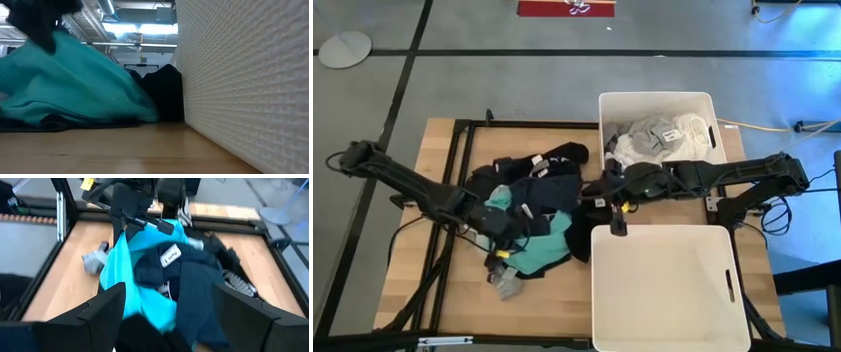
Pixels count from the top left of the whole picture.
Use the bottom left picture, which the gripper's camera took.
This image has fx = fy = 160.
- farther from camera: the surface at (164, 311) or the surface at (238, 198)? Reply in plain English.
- I think the surface at (238, 198).
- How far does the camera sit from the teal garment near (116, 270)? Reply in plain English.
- The camera is 32 cm from the teal garment near (116, 270).
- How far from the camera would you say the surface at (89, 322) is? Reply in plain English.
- Depth: 6 cm.
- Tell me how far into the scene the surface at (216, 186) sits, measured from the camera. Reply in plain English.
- 259 cm from the camera.
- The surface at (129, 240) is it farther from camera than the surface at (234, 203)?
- Nope
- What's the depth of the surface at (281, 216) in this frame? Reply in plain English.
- Depth: 217 cm.
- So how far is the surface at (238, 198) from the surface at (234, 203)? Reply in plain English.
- It's about 19 cm.
